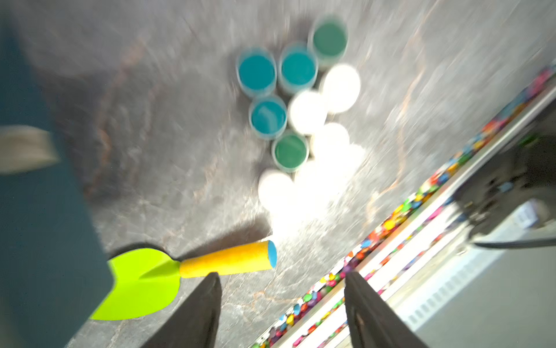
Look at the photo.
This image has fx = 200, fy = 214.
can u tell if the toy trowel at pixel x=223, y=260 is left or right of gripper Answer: left
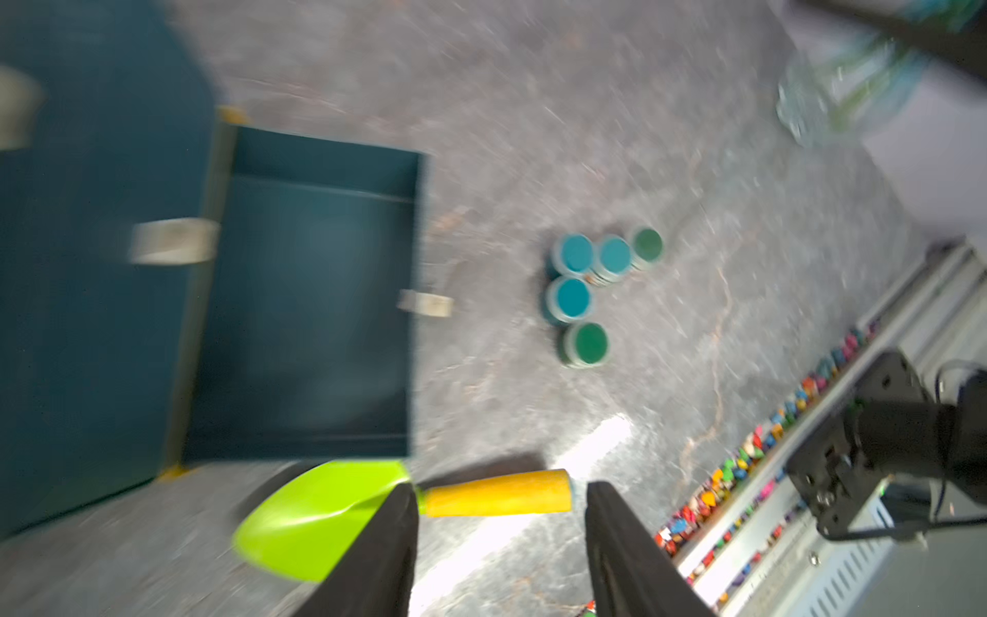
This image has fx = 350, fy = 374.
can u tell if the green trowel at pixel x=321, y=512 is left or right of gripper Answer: left
